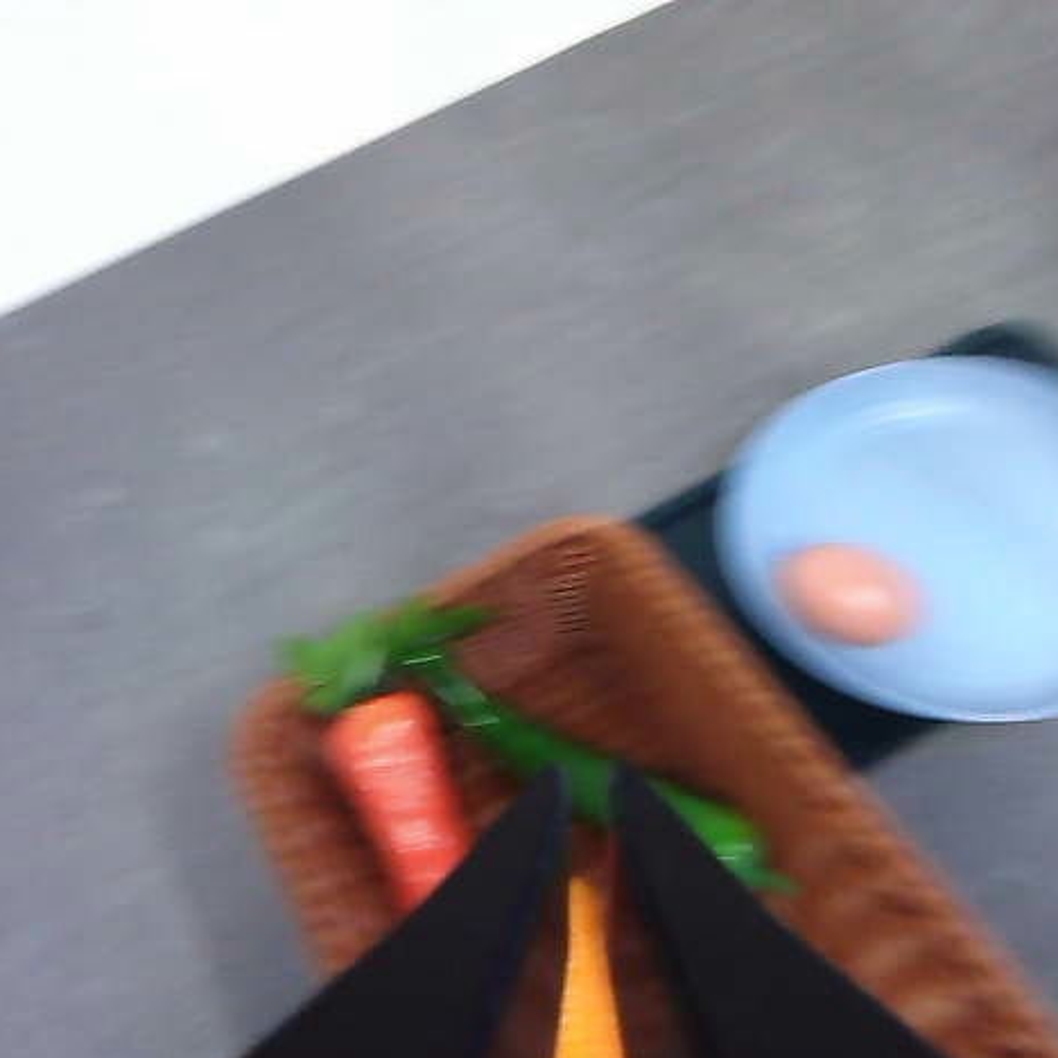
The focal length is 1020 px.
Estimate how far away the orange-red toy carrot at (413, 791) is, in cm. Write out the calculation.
Real span ≈ 4.0 cm
Edges: (359, 818), (448, 774)
Span in pixels = √((448 − 359)² + (818 − 774)²) = 99 px
Depth = focal length × real span / span in pixels = 1020 × 4.0 / 99 = 41.2 cm
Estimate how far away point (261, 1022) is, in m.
0.421
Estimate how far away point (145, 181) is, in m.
0.693
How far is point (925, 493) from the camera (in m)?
0.527
